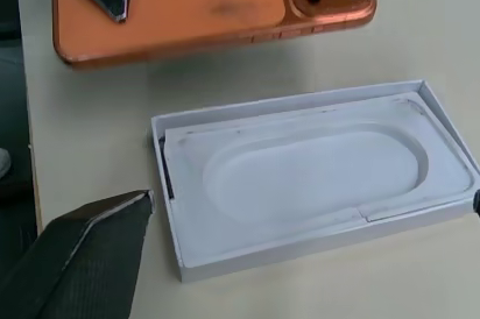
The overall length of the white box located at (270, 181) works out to 19.0 cm.
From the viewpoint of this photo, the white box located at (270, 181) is 27.4 cm away.
